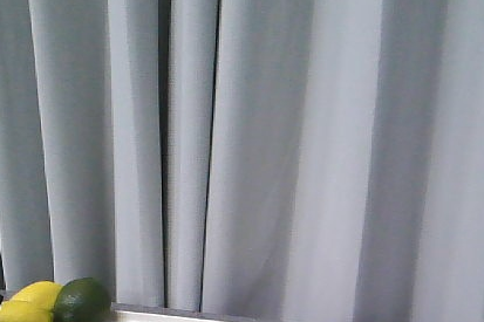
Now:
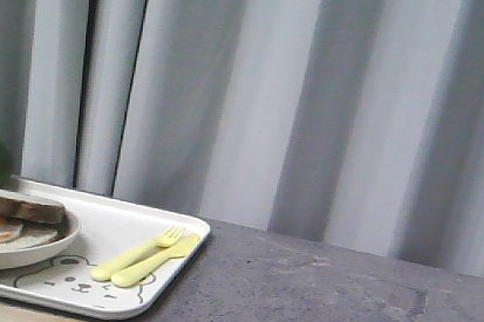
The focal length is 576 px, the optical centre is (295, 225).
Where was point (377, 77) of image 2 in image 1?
[442, 167]
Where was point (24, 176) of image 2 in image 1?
[120, 303]
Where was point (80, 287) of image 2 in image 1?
out of view
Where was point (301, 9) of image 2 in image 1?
[358, 117]
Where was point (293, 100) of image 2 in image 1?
[361, 201]
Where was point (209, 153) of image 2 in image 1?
[285, 256]
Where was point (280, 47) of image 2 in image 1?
[342, 153]
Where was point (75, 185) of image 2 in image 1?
[166, 304]
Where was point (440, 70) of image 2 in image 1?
out of view
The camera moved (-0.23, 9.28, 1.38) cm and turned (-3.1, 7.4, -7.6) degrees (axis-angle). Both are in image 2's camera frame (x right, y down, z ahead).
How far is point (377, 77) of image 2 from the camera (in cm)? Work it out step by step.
In image 1: (442, 167)
Lens distortion: small
Without the rotation = (442, 167) rotated by (3.1, -7.4, 7.6) degrees = (374, 152)
Shift in y = 152 - 77 = 75 px
Pixels from centre = 152 - 225 = -73 px
Depth = (focal length * move down - pixels from centre * move ahead) / shift = (576 * 9.28 - (-73) * 1.38) / 75 = (5345.28 - (-100.74)) / 75 = 5446.02 / 75 = 72.6 cm
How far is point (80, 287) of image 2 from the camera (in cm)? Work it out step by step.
In image 1: out of view, so can't triangulate
Depth: about 53.4 cm
